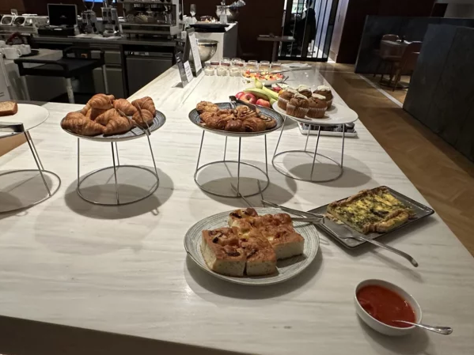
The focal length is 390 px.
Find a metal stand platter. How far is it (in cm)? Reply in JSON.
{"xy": [119, 173], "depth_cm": 107.2}
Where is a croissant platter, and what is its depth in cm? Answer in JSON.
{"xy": [110, 115], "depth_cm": 84.0}
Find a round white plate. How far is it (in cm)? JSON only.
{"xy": [282, 266], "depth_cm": 72.6}
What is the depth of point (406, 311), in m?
0.653
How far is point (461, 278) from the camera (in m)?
0.745
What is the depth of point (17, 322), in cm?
65.7
